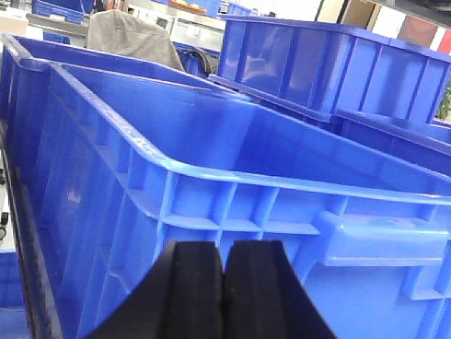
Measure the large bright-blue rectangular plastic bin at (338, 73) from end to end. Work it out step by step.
True span ≈ 51.8 cm
Endpoints: (220, 61), (445, 84)
Span in the image = √((445 - 220)² + (84 - 61)²) = 226 px
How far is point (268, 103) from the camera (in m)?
0.940
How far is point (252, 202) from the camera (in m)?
0.247
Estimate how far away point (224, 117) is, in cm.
70.5
